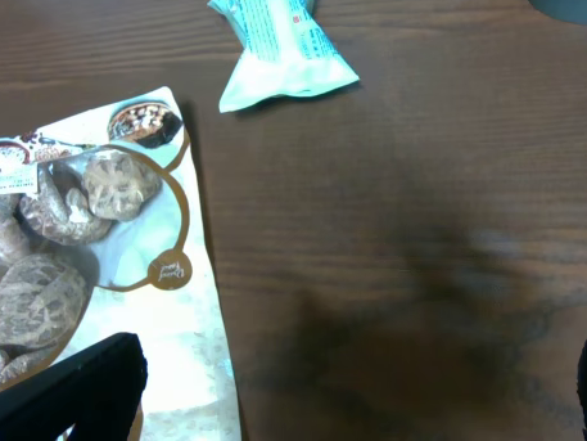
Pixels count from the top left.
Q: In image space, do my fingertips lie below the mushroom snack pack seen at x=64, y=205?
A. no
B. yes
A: B. yes
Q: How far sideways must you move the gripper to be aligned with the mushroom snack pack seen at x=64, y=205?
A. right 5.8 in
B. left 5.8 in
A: B. left 5.8 in
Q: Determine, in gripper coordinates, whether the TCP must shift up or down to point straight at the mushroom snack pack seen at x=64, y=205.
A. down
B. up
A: A. down
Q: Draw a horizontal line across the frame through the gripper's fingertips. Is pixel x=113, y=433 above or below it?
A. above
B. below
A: B. below
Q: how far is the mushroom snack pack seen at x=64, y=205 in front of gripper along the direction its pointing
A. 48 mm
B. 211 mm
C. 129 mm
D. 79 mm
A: C. 129 mm
